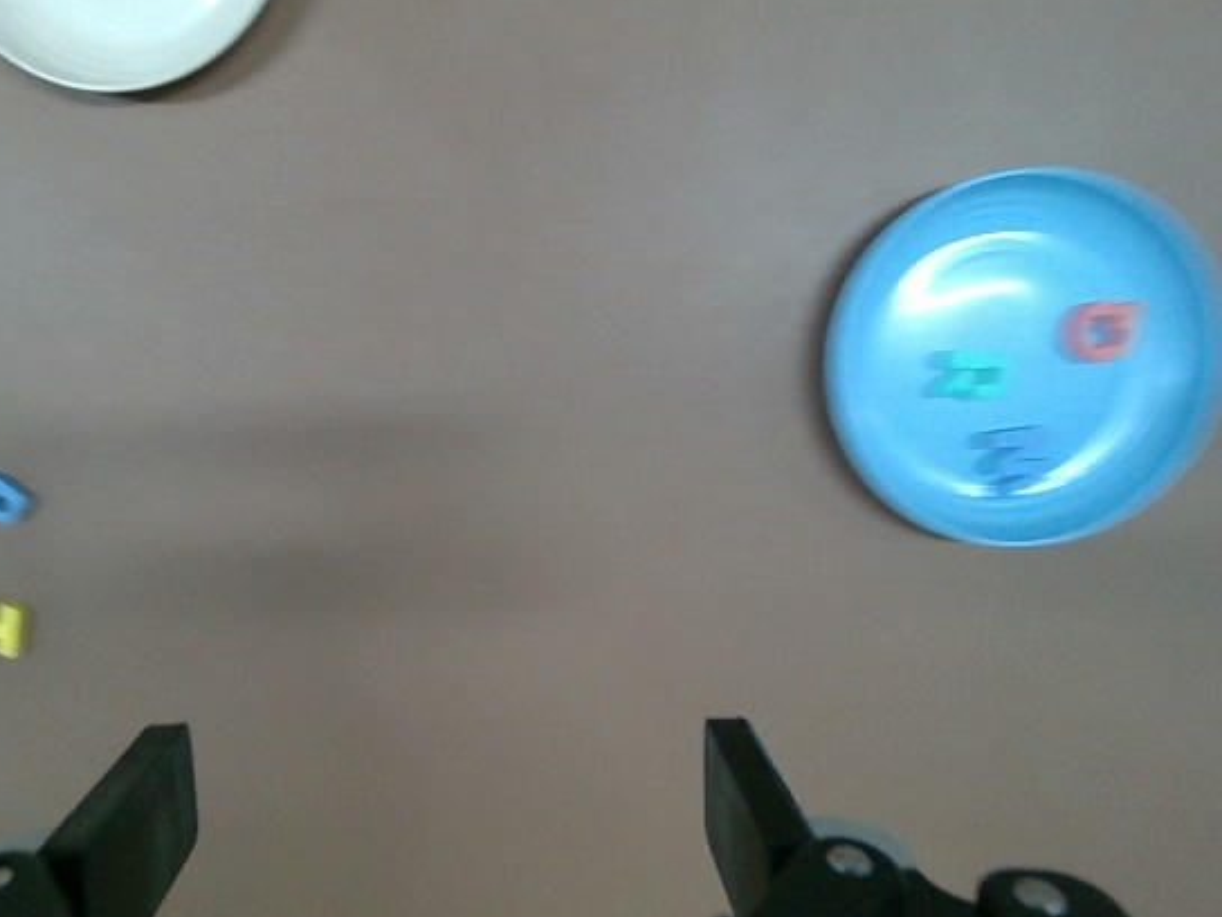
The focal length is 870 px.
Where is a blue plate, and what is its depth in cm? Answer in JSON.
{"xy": [1020, 369], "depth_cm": 46.9}
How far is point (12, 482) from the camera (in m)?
0.52
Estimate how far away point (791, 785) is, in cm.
50.9
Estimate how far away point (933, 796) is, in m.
0.50
